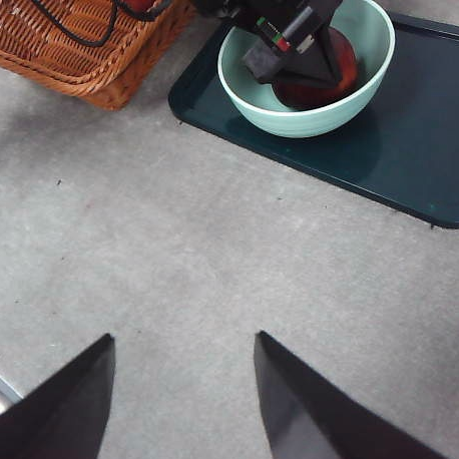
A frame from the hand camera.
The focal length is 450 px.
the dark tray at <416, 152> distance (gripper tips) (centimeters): 27.3
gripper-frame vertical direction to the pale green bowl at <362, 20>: up
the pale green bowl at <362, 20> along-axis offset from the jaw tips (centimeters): 25.7
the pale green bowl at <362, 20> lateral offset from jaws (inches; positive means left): -5.1
